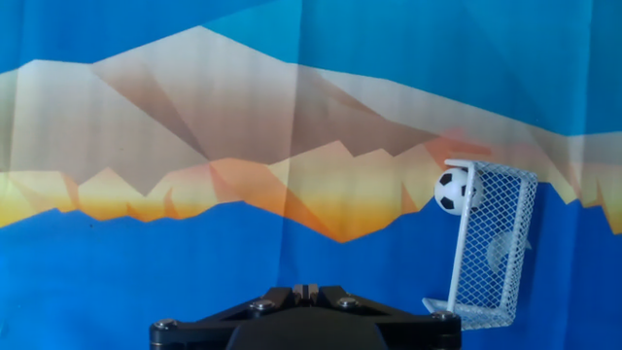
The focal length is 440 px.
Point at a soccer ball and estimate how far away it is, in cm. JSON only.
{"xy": [450, 189], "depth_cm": 31.0}
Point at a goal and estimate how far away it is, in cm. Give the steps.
Location: (482, 299)
Edges: (466, 329), (492, 163)
Size in the image = √((492 - 466)² + (329 - 163)²) = 168 px
True size ≈ 12.1 cm
Depth = focal length × true size / size in the image = 440 × 12.1 / 168 = 31.7 cm
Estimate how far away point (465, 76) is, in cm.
33.6
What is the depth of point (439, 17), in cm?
33.4
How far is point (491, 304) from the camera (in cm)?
34.2
